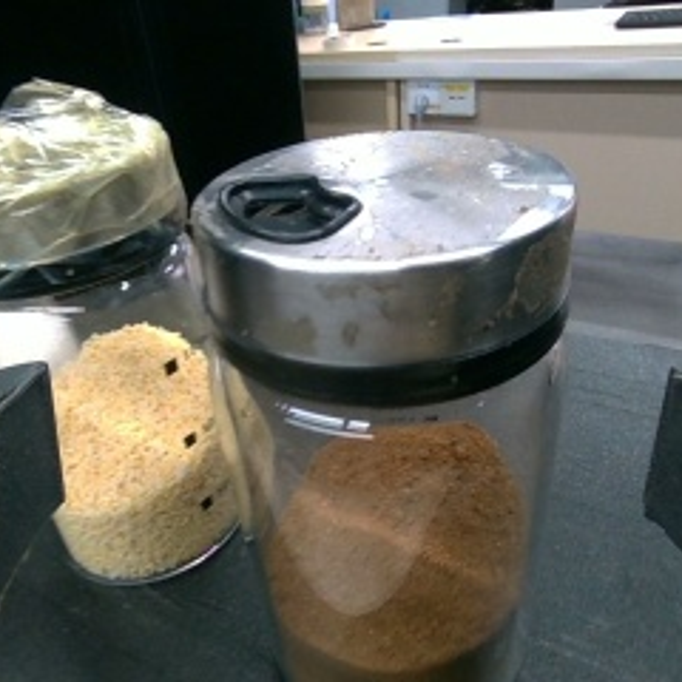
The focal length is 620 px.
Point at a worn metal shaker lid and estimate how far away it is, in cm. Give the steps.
Location: (382, 240)
Edges: (201, 248), (568, 261)
Size in pixels = √((568 − 201)² + (261 − 248)²) = 367 px
Real size ≈ 4.7 cm
Distance from the camera = focal length × real size / size in pixels = 620 × 4.7 / 367 = 7.9 cm
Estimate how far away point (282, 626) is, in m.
0.120
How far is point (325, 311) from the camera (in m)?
0.073
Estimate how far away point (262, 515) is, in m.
0.103
